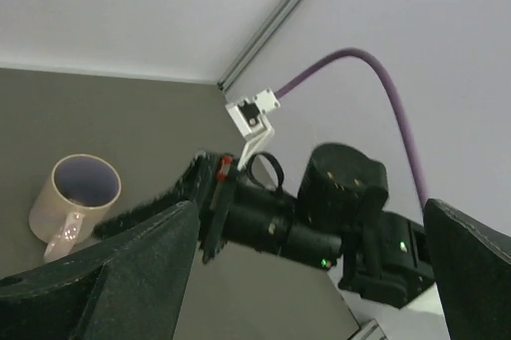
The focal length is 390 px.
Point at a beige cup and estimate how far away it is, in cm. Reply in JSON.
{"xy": [81, 187], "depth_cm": 55.4}
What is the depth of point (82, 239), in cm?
57.0
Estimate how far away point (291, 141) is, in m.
1.005
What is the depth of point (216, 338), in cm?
63.1
